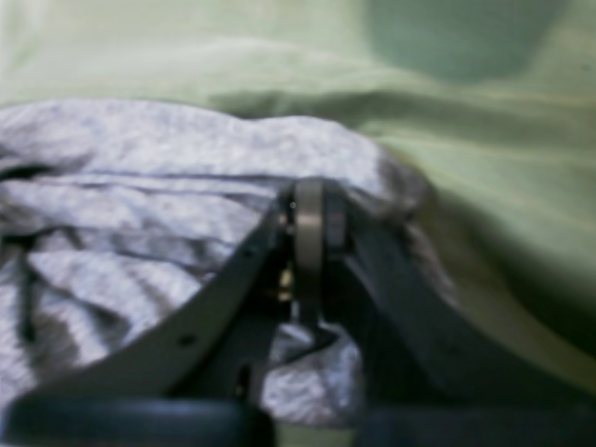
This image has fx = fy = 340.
I'm trying to figure out if the T-shirt near column 104, row 186 or the spot at column 339, row 138 is closer to the camera. Which?
spot at column 339, row 138
What depth does the camera see the spot at column 107, row 251 at? I need it in m. Round it. Number only.
0.16
Depth of the spot at column 11, row 175 from the viewer? I need it in m. Round it. Number only.
0.18
At what distance from the camera does the spot at column 416, row 297 appear? I need it in m. Round it. Number only.
0.07
camera to the spot at column 468, row 141 longer than camera to the spot at column 81, row 269? Write 1 for yes and 0 for no.
0
Are the camera and the spot at column 76, row 336 separated by more than 0.4 metres? Write 1 for yes and 0 for no.
0
